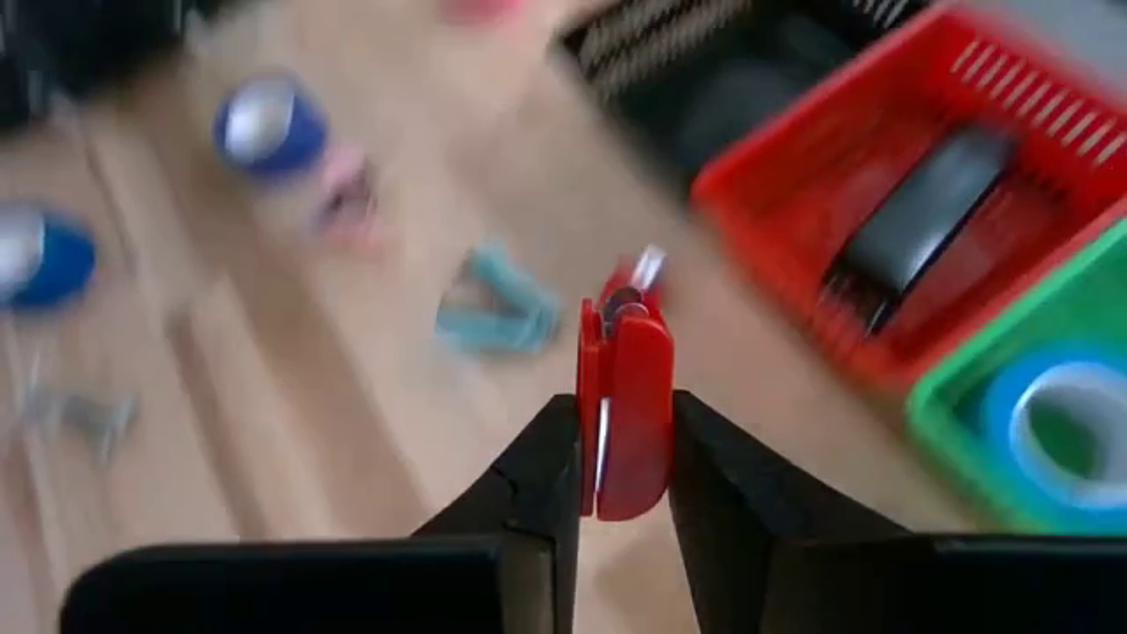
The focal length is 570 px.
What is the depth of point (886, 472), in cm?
23.5
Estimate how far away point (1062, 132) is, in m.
0.239
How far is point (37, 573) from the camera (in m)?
0.280
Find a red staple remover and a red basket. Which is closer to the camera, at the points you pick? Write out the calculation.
Red staple remover: at (624, 384), depth ~ 9.1 cm
Red basket: at (796, 185), depth ~ 28.0 cm
Depths: 9.1 < 28.0
Answer: red staple remover
